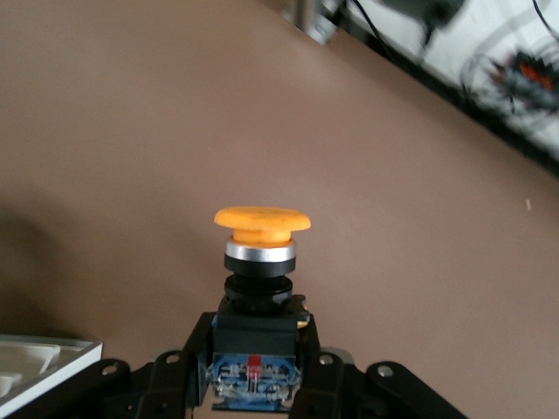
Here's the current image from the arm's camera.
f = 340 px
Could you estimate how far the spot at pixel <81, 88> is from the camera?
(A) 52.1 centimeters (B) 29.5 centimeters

(A)

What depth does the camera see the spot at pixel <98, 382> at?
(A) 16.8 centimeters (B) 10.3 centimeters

(B)

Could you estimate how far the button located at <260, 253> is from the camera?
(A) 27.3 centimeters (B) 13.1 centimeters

(B)

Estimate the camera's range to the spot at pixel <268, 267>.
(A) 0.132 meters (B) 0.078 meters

(A)

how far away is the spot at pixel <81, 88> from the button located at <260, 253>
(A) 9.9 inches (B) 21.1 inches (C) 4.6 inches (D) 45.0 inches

(B)

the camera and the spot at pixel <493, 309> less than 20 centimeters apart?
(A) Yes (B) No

(B)

